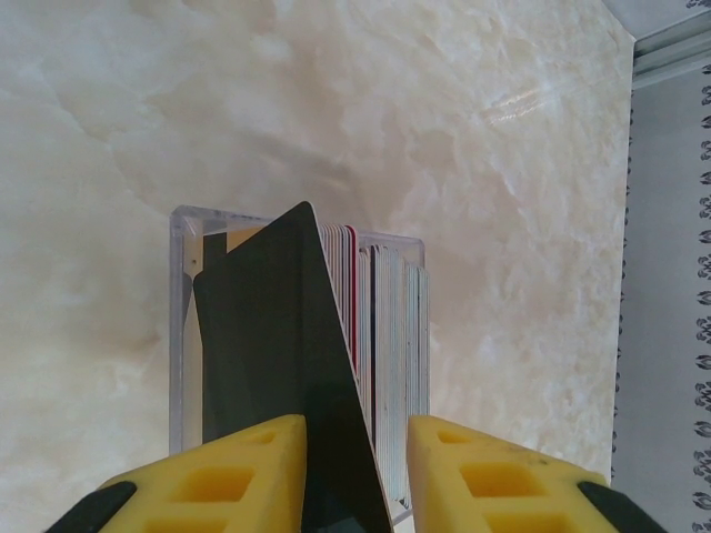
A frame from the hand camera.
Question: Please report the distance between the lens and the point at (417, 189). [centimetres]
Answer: 23.6 centimeters

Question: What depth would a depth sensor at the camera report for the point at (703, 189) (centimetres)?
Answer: 42.4 centimeters

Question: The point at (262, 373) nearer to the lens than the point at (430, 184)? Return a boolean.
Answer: true

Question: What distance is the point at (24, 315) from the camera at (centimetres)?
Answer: 13.1 centimeters

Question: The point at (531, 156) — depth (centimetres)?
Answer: 30.8 centimeters

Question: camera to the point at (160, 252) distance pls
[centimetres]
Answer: 15.5 centimeters

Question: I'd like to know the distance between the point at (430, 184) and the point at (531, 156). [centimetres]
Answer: 11.0 centimeters

